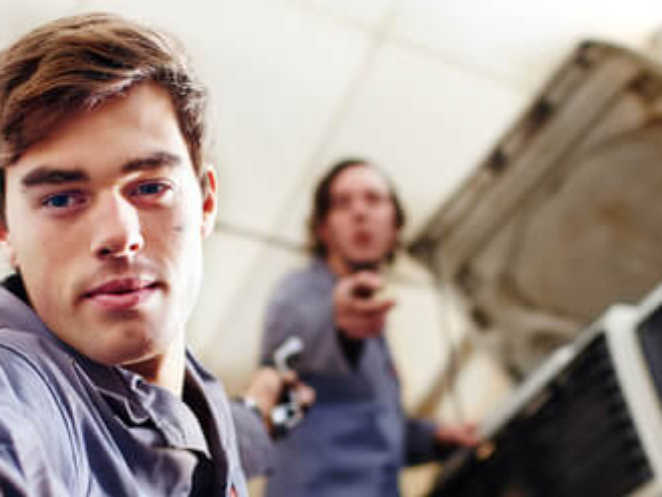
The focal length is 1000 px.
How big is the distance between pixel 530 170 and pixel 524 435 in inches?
14.4

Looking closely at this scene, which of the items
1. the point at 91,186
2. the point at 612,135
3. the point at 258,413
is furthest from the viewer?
the point at 612,135

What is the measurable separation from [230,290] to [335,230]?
247 millimetres

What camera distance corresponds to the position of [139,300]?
476 mm

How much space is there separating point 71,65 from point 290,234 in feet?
1.77

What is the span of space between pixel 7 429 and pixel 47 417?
0.06m

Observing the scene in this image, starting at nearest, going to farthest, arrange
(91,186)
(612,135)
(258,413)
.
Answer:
(91,186), (258,413), (612,135)

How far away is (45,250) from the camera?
466 mm

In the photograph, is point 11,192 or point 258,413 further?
point 258,413

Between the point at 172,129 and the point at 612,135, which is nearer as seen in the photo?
the point at 172,129

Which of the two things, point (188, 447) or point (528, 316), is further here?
point (528, 316)

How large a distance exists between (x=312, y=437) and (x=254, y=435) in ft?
0.79

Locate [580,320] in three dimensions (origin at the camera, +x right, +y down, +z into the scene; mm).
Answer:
(371, 111, 1549)

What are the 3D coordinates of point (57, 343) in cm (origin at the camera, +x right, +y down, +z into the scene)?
(-13, 5, 47)

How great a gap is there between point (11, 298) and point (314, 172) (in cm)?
61

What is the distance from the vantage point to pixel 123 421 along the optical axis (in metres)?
0.48

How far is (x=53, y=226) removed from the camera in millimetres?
466

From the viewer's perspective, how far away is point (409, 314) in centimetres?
132

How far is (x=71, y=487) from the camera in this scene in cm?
43

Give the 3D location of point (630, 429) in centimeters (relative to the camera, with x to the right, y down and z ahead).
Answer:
(34, 21, 118)

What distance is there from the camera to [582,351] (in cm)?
130

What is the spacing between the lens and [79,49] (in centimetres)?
50

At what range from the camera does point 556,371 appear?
52.1 inches
